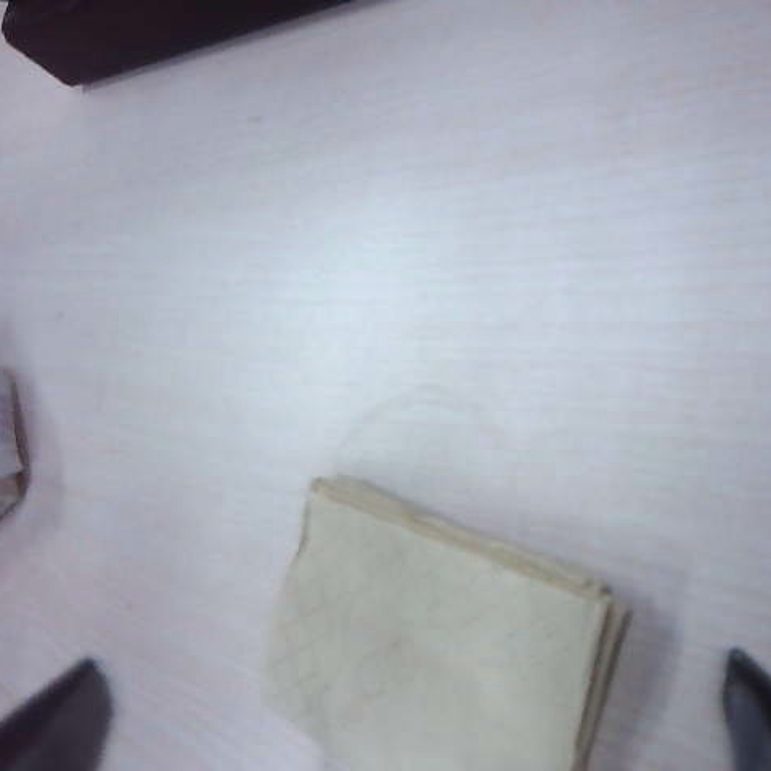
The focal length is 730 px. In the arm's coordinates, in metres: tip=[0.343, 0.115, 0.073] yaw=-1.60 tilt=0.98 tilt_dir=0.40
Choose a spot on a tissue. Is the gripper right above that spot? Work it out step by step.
Tissue: at (448, 644)
Going straight down, the gripper lands at: (548, 657)
Error right in the picture ≈ -0.021 m
Error up in the picture ≈ 0.001 m
Picture right, in the arm's axes = (cos(yaw), sin(yaw)) = (cos(-1.60), sin(-1.60)) = (-0.029, -1.000)
Picture up, in the arm's axes = (-sin(yaw), cos(yaw)) = (1.000, -0.029)
Move = error right * picture right + error up * picture up = -0.021 * (-0.029, -1.000) + 0.001 * (1.000, -0.029) = (0.002, 0.021) m
New position = tip + move = (0.343, 0.115) + (0.002, 0.021) = (0.345, 0.136) m
Distance to move = sqrt(0.002^2 + 0.021^2) = 0.021 m
Lined up (within 0.02 m)? 0.021 >= 0.02, so no
